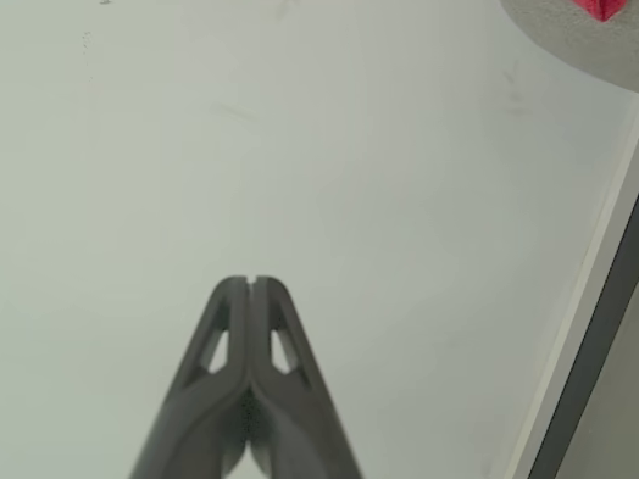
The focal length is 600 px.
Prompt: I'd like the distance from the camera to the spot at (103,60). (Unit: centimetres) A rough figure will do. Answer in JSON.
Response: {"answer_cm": 53}

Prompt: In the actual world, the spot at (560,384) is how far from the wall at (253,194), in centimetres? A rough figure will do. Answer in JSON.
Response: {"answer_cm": 46}

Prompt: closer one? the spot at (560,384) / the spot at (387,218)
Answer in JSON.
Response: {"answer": "spot at (387,218)"}

